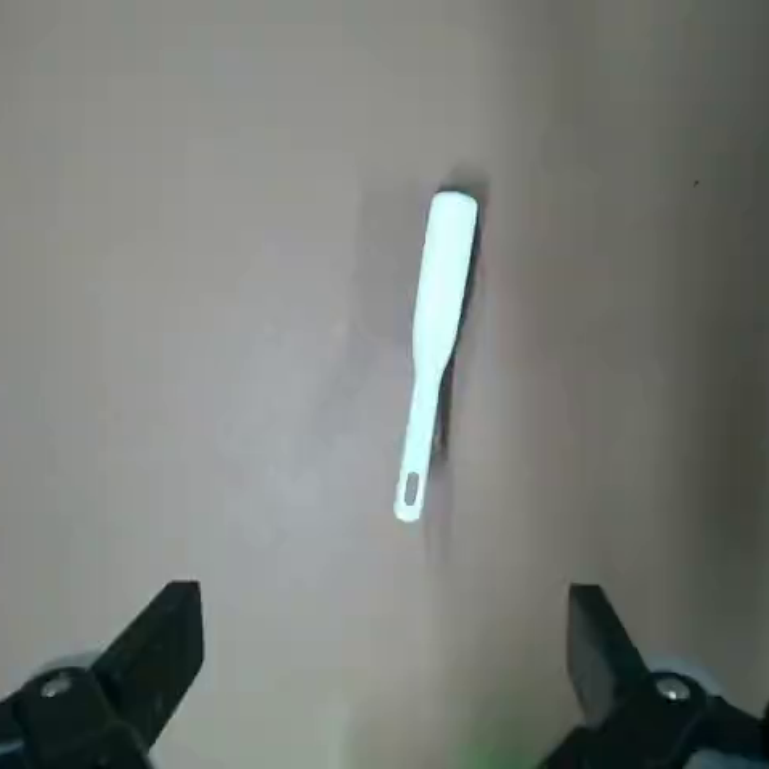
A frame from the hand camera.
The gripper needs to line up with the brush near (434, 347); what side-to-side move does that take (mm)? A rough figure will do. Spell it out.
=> Twelve millimetres to the right.
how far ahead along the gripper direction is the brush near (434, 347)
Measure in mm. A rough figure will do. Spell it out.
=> Three hundred ninety millimetres.
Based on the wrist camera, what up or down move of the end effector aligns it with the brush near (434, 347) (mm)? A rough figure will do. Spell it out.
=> Forty millimetres up.
